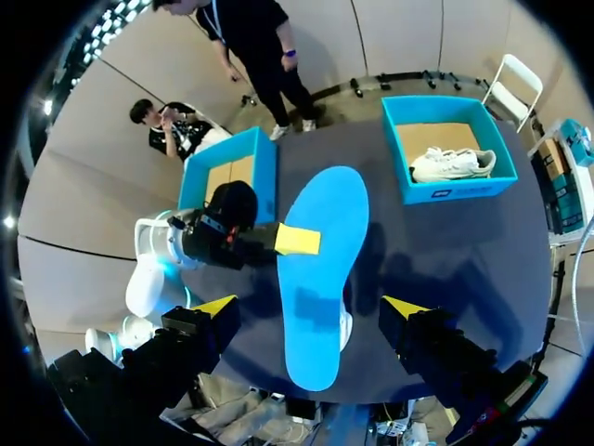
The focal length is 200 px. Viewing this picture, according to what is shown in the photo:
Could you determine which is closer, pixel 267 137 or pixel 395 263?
pixel 395 263

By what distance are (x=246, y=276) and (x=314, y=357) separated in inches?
20.80

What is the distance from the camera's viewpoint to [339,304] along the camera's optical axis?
0.164 m

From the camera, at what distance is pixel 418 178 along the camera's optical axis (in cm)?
47.3

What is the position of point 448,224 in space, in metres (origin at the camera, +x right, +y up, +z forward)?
(0.408, 0.012, 0.473)

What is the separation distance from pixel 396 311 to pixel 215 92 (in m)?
2.374

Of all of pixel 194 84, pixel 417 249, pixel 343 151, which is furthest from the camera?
pixel 194 84

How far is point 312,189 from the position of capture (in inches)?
8.72

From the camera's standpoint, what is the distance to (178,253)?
226 mm

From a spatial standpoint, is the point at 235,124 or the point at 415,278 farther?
the point at 235,124

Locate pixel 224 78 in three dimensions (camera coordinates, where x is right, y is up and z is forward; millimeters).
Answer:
(-951, 1655, 1528)

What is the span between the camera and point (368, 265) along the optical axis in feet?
1.736

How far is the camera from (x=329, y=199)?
206 millimetres

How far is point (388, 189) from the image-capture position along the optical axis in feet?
1.803

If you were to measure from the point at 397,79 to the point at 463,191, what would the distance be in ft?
6.079

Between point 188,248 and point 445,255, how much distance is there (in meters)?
0.601

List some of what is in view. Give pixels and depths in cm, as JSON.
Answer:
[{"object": "insole", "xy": [320, 280], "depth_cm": 17.3}]

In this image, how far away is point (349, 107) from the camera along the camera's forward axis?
60.42 inches
